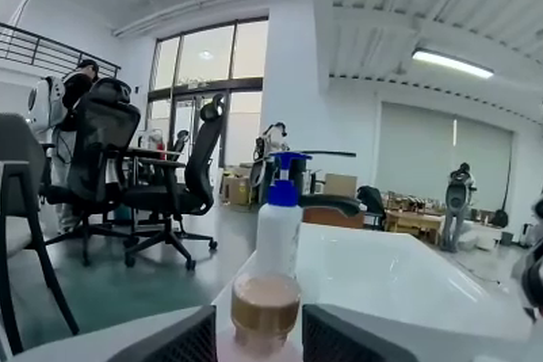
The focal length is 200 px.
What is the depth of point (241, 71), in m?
4.37
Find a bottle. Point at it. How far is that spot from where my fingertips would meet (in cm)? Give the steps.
Where the fingertips would meet: at (274, 300), depth: about 11.0 cm
Bottle: at (279, 220), depth: about 18.9 cm
Forward = object depth - fingertip depth = 18.9 - 11.0 = 7.9 cm
Right of the fingertips: about 1.0 cm
Down from the fingertips: about -4.1 cm
Distance = sqrt(forward^2 + right^2 + down^2) = sqrt(7.9^2 + 1.0^2 + (-4.1)^2) = 9.0 cm
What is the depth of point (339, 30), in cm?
207.1
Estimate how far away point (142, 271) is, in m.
1.12
